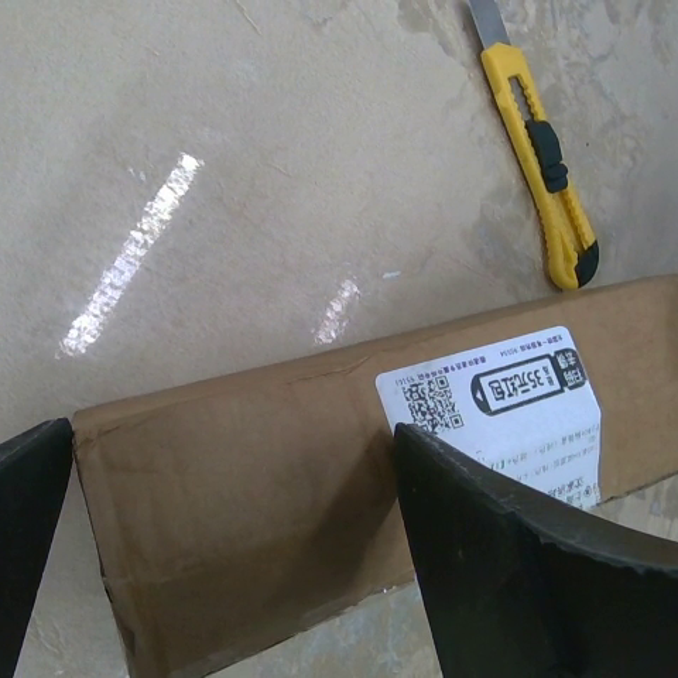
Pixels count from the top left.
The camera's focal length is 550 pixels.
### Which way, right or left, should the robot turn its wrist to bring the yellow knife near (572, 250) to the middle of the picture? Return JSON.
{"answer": "right"}

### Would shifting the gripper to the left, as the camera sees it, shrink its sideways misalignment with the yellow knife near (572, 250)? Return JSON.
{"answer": "no"}

